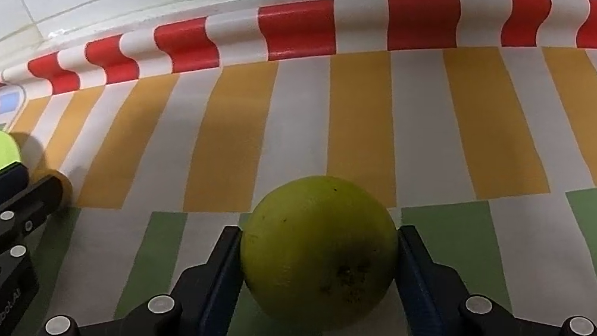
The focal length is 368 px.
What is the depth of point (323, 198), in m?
0.101
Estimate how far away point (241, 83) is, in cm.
22.2
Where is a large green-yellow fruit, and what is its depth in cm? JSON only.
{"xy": [320, 275], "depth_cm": 9.3}
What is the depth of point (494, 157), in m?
0.160
